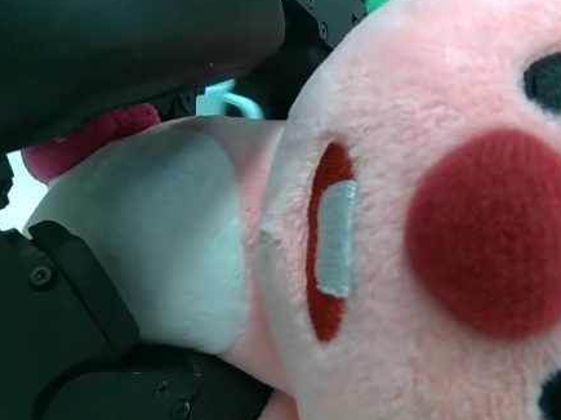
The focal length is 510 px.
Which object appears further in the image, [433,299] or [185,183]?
[185,183]

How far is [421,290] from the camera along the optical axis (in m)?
0.07

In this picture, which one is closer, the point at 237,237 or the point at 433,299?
the point at 433,299

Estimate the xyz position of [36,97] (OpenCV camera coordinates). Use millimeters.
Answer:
(-30, -14, 63)

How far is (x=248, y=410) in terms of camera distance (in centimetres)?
10.5

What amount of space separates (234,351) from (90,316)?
0.03 meters

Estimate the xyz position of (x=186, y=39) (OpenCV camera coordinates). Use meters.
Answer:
(-0.013, -0.024, 0.072)

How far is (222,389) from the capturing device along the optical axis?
10.0 centimetres

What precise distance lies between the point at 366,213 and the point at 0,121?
0.05 metres

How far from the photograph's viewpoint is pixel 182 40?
72 millimetres

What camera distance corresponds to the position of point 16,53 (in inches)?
2.32

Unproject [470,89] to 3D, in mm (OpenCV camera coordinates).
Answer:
(25, -16, 66)

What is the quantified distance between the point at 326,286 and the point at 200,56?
0.04 meters

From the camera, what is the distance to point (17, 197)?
31.6 centimetres

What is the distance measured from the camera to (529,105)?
2.48 inches

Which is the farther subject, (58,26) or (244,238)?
(244,238)

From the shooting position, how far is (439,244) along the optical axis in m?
0.07

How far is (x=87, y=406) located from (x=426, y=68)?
7.5cm

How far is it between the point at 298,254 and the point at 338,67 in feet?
0.10

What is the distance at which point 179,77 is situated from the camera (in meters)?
0.08

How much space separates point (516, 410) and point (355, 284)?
0.03 metres
